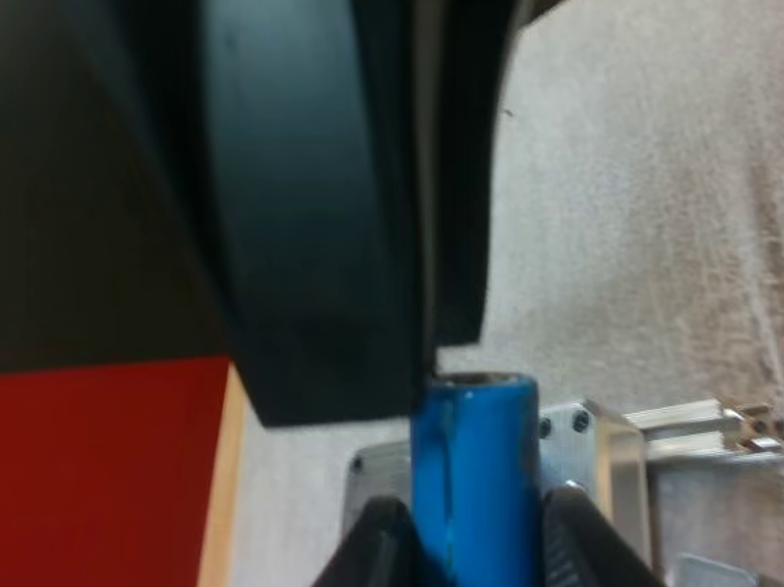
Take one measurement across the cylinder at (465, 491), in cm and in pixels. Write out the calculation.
True size ≈ 1.4 cm
Edge pixels: (411, 492), (537, 490)
Size in pixels = sqrt((537 - 411)^2 + (492 - 490)^2) = 126 px
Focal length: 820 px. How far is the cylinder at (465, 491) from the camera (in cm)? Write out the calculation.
Distance = focal length * true size / size in pixels = 820 * 1.4 / 126 = 9.1 cm
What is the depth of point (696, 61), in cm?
48.6
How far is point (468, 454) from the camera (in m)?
0.09
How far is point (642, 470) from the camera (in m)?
0.39
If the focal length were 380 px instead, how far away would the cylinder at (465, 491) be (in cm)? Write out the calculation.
Distance = focal length * true size / size in pixels = 380 * 1.4 / 126 = 4.2 cm
